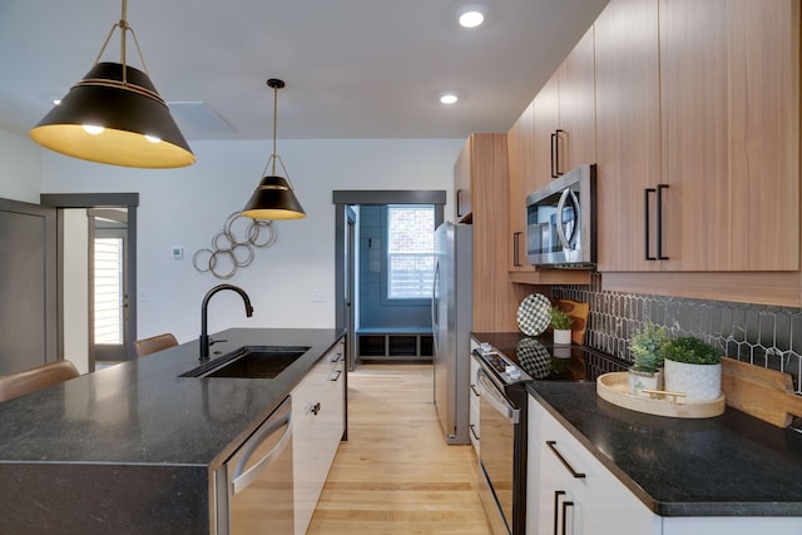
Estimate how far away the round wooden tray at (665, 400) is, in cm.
115.5
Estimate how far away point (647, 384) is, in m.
1.24
